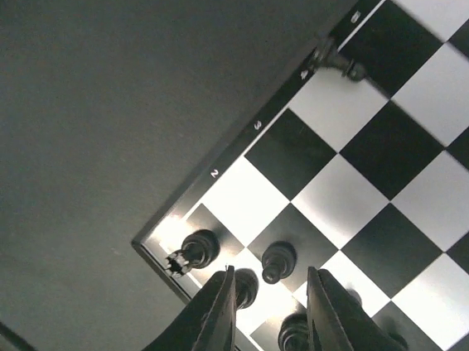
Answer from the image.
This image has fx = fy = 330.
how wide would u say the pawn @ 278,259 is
about 0.6 inches

